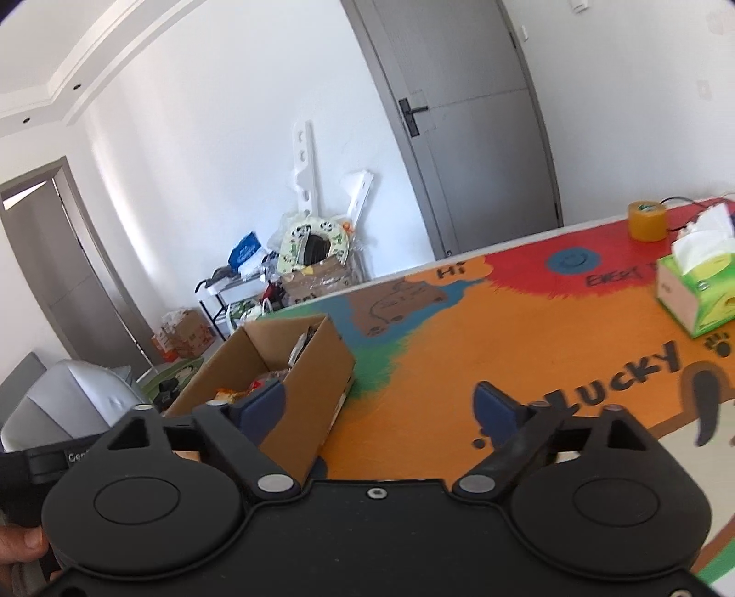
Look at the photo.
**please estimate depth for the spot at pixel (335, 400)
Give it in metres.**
Approx. 0.37 m

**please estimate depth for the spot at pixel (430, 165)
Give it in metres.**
Approx. 1.83 m

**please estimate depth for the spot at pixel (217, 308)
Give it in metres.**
Approx. 2.39 m

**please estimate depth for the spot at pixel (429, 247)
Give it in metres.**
Approx. 2.09 m

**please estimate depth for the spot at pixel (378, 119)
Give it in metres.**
Approx. 1.73 m

